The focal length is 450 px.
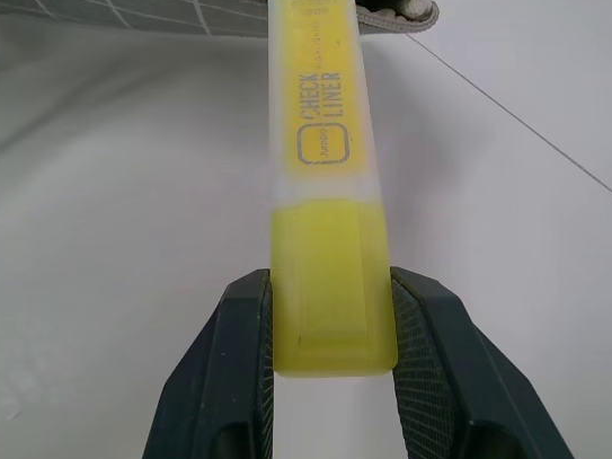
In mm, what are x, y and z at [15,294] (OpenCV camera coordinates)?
(-106, 24, 155)

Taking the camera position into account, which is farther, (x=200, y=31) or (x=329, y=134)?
(x=200, y=31)

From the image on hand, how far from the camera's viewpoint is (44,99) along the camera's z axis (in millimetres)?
198

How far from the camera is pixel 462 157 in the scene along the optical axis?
22.8cm

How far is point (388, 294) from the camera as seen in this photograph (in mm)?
88

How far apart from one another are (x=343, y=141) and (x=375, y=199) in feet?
0.054

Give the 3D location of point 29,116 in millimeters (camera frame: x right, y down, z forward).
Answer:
(-123, -50, 193)

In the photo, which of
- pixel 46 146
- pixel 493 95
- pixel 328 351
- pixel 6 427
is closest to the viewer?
pixel 328 351

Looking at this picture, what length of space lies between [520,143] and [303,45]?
16.8cm

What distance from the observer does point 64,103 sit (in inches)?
7.84

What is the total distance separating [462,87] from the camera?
0.257 m

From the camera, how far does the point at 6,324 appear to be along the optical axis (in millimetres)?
150

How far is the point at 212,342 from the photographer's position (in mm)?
67

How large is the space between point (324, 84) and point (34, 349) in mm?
130

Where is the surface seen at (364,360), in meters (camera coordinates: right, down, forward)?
(0.011, 0.024, 0.083)

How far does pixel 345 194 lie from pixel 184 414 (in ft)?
0.184

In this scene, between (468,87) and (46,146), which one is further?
(468,87)

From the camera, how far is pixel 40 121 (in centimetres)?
19.2

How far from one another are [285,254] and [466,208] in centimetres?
14.4

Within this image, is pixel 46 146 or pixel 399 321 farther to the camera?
pixel 46 146

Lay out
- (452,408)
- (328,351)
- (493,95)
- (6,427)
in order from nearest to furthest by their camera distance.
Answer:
(452,408) → (328,351) → (6,427) → (493,95)

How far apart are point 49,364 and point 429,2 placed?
0.182m

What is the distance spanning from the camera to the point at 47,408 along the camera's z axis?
13.9 centimetres
